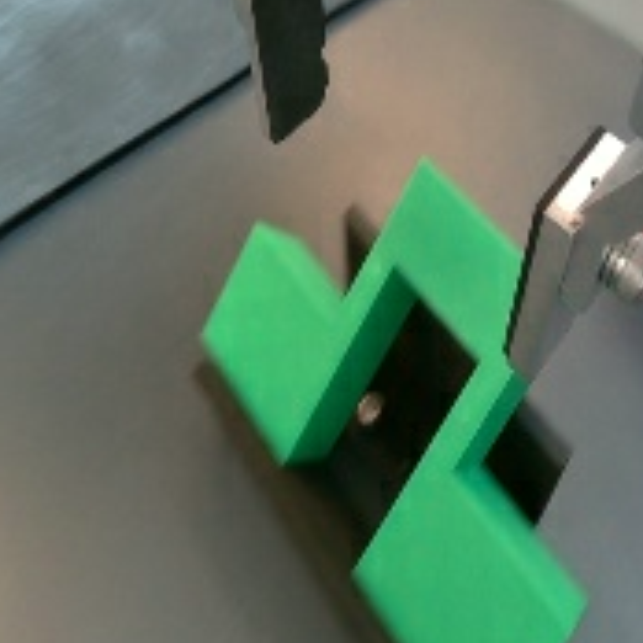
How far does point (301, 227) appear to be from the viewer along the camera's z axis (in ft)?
1.039

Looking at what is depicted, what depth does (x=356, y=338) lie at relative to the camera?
0.212 metres

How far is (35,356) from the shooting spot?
0.956 ft

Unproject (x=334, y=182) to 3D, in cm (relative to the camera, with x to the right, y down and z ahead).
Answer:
(0.8, -5.9, 33.0)

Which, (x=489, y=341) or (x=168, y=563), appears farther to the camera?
(x=168, y=563)

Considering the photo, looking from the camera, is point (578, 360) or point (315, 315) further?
point (578, 360)

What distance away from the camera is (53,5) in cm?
33.0

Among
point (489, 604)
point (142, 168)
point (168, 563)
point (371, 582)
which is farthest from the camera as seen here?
point (142, 168)

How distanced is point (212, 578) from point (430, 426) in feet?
0.337

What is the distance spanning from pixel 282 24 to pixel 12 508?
199 mm

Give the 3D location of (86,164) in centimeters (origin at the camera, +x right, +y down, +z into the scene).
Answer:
(-13.1, -6.6, 33.7)

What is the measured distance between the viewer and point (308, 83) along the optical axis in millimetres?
172

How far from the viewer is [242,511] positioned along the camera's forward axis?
248mm

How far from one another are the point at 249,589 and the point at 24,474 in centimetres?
11.1

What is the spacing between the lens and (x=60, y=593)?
0.784 ft

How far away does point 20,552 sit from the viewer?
0.248 m

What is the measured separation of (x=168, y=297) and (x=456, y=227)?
0.545 feet

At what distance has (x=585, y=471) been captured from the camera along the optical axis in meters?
0.243

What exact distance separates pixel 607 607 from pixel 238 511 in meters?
0.153

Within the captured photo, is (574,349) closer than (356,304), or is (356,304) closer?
(356,304)

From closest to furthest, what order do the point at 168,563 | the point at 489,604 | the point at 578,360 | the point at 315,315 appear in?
1. the point at 489,604
2. the point at 315,315
3. the point at 168,563
4. the point at 578,360

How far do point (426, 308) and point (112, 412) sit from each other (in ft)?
0.494

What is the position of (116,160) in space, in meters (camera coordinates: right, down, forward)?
(-0.119, -0.071, 0.350)
